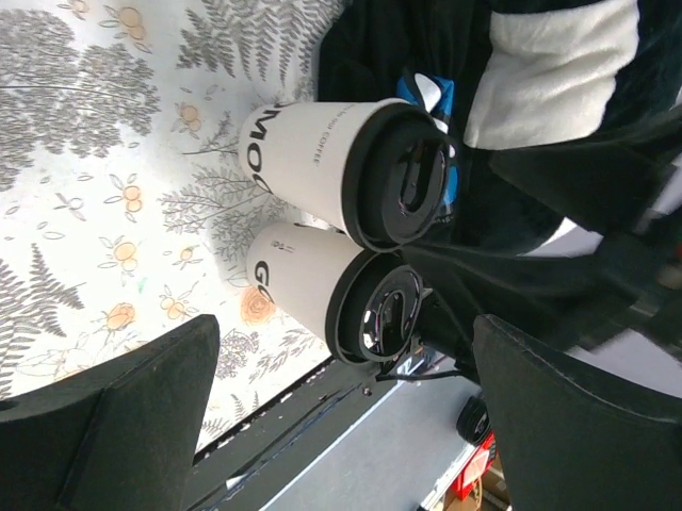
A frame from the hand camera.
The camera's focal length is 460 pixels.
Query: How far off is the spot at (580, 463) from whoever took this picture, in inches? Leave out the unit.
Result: 3.1
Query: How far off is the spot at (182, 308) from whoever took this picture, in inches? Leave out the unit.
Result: 13.1
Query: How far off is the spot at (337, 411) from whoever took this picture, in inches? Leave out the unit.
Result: 20.9
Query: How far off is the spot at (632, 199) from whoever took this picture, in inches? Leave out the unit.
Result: 9.1
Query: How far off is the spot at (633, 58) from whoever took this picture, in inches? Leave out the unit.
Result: 14.5
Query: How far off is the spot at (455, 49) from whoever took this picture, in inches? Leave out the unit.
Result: 15.0
